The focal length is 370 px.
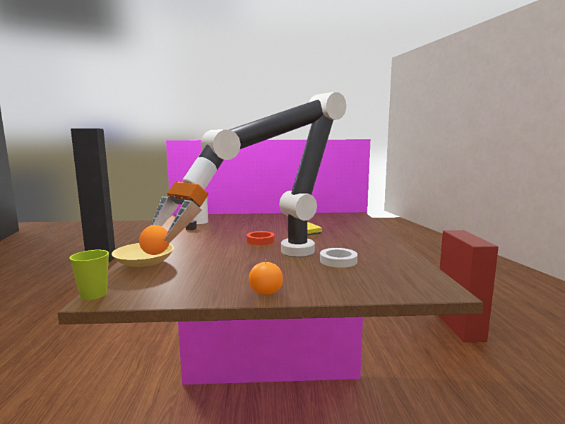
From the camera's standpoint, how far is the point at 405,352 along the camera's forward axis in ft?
7.279

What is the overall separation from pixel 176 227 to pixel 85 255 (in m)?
0.219

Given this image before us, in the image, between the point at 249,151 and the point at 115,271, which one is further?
the point at 249,151

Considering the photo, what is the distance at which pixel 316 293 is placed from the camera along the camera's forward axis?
2.858 feet

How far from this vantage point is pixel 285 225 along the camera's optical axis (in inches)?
60.76

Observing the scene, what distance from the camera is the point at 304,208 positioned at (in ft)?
3.648

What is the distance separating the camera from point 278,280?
2.763 feet

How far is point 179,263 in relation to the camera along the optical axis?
1.084 metres

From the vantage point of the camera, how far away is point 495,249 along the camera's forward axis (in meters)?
2.207

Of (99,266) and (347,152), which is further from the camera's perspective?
(347,152)

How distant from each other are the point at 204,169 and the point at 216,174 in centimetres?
76.5

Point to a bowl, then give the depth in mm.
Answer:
[138,254], 1129 mm

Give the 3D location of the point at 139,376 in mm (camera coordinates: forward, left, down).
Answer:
(2013, 779, 895)

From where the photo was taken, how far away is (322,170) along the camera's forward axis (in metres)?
1.749

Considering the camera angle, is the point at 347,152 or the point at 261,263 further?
the point at 347,152

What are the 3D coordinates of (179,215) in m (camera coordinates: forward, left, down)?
(0.907, 0.252, 0.008)

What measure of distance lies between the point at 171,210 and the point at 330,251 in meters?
0.478

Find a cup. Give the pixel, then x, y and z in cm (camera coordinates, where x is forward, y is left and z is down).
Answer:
[91,273], at (82.5, 42.7, 13.7)

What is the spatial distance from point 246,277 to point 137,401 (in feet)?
4.256
